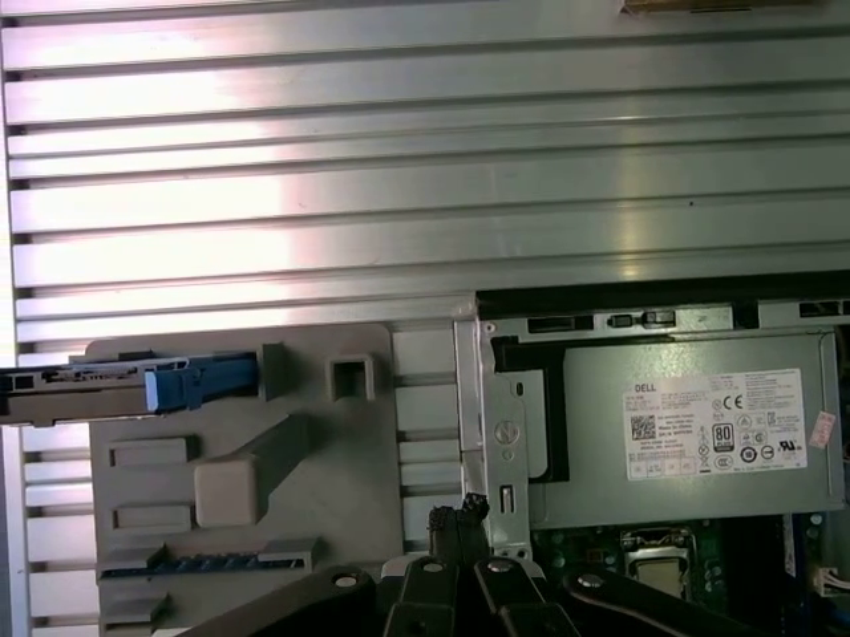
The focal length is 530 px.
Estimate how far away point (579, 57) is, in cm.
37.9
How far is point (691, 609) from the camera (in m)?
0.096
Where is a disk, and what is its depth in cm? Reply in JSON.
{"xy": [81, 390], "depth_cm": 22.5}
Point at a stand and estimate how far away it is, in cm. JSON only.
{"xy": [334, 530], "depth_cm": 37.2}
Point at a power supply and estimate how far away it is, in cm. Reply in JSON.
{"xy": [692, 439], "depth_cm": 22.1}
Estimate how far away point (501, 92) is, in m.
0.379
